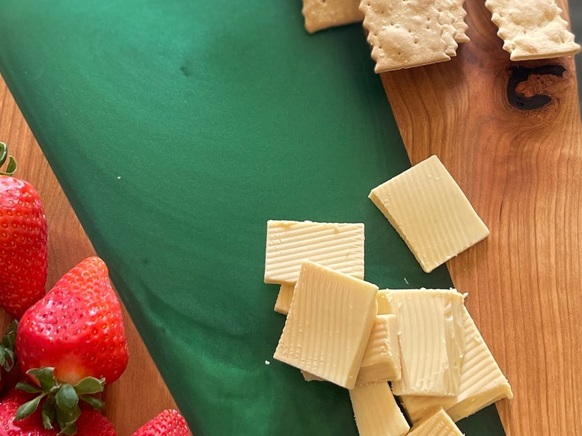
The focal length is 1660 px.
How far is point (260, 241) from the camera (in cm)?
56.1
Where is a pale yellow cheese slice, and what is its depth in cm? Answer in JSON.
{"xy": [328, 324], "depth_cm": 53.3}
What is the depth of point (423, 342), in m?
0.531
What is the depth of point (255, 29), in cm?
59.6
